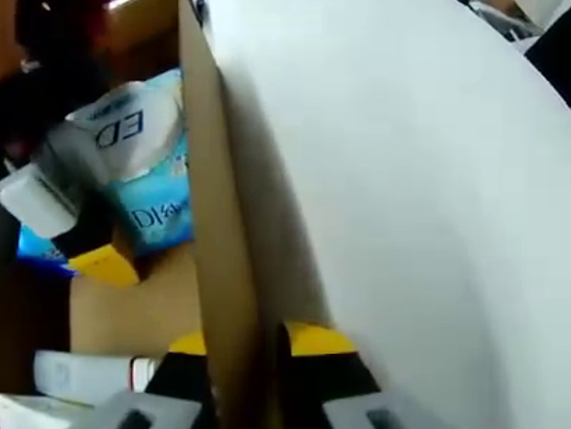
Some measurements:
For this image, determine the depth of point [185, 351].
[1] 8.2 cm
[2] 12.6 cm
Answer: 1
For this image, determine the depth of point [99, 380].
[1] 10.3 cm
[2] 20.6 cm
Answer: 1
For this image, determine the depth of point [410, 204].
[1] 23.0 cm
[2] 15.1 cm
Answer: 2
For this image, determine the depth of point [74, 316].
[1] 14.8 cm
[2] 26.9 cm
Answer: 1
